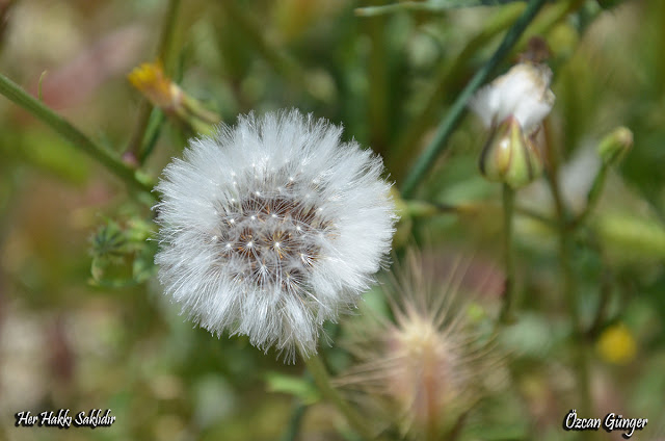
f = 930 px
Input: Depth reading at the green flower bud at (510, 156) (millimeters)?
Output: 134mm
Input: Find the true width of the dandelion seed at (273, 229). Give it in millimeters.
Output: 33mm
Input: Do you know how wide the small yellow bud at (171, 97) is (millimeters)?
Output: 4mm
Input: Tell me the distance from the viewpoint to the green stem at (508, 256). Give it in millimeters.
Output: 148mm
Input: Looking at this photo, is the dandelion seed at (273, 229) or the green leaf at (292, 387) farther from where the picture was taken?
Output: the green leaf
